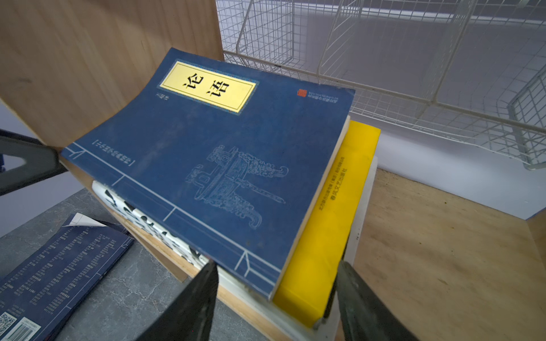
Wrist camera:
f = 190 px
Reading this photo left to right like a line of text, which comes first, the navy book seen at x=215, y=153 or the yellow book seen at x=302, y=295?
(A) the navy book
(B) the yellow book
(A)

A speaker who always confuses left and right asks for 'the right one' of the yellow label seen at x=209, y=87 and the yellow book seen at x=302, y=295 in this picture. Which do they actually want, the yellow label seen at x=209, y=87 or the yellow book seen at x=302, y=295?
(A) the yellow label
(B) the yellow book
(A)

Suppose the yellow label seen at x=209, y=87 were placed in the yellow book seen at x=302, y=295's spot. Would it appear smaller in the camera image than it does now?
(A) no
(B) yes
(A)

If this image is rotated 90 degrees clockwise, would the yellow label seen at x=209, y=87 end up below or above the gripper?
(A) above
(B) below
(A)

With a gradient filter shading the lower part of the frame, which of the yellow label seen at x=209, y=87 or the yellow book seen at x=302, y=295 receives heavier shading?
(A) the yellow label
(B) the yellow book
(B)

